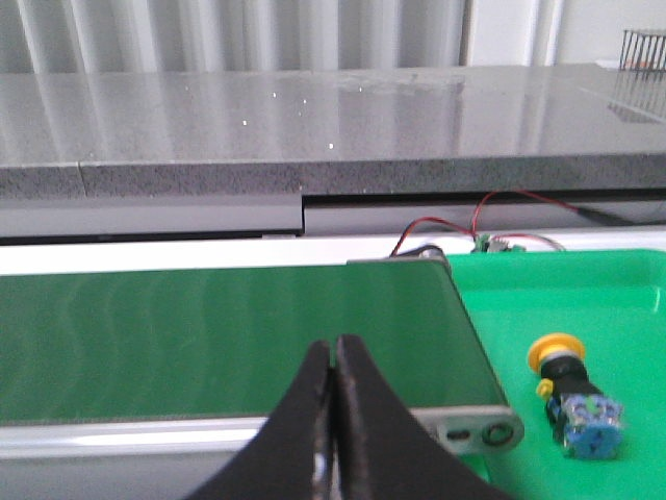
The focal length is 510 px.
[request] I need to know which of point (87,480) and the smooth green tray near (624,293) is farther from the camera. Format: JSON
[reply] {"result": "smooth green tray near (624,293)"}
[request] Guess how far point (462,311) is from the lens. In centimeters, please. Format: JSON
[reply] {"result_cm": 33.4}
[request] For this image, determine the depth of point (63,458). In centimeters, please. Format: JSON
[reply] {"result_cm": 26.4}
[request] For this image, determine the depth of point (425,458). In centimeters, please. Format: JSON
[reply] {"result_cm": 6.8}
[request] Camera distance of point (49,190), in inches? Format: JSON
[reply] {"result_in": 20.9}
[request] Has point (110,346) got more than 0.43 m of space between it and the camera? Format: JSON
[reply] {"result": false}
